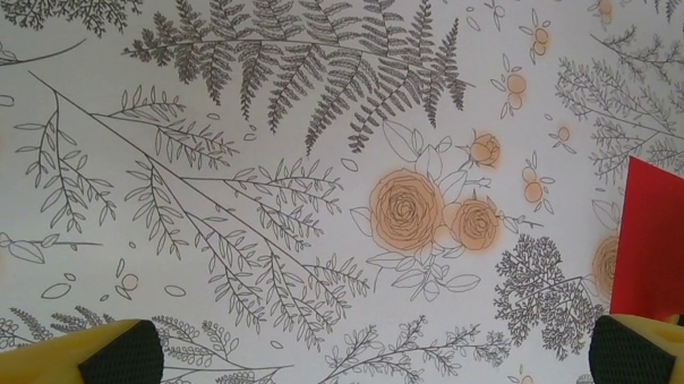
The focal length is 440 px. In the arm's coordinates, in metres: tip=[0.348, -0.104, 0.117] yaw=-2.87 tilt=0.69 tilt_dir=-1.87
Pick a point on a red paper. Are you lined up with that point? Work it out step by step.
Red paper: at (670, 256)
Spot straight below the gripper: (274, 283)
Error right in the image: about 0.257 m
Error up in the image: about 0.000 m
Image right, in the arm's axes = (cos(yaw), sin(yaw)) = (cos(-2.87), sin(-2.87)) = (-0.963, -0.268)
Image up, in the arm's axes = (-sin(yaw), cos(yaw)) = (0.268, -0.963)
Move = error right * image right + error up * image up = 0.257 * (-0.963, -0.268) + 0.000 * (0.268, -0.963) = (-0.247, -0.069) m
New position = tip + move = (0.348, -0.104) + (-0.247, -0.069) = (0.101, -0.173) m
Distance to move = sqrt((-0.247)^2 + (-0.069)^2) = 0.256 m
Lined up (within 0.02 m)? 0.256 >= 0.02, so no
